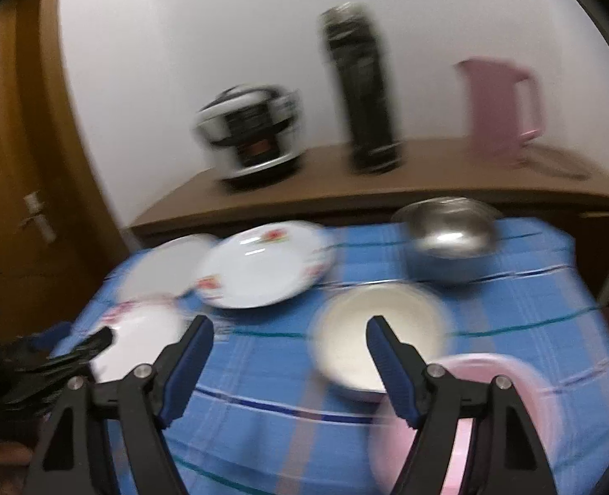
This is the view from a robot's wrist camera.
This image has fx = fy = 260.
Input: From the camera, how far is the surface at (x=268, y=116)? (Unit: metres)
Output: 0.445 meters
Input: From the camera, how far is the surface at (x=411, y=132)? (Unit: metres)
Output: 0.664 meters
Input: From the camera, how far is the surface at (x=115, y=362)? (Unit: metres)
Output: 0.236 meters
